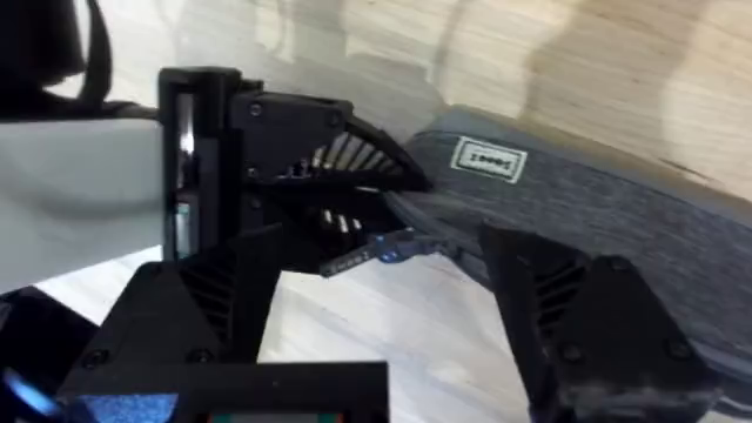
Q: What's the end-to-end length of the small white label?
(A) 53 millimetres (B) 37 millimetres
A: (B)
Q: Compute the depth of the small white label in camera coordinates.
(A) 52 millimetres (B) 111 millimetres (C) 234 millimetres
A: (C)
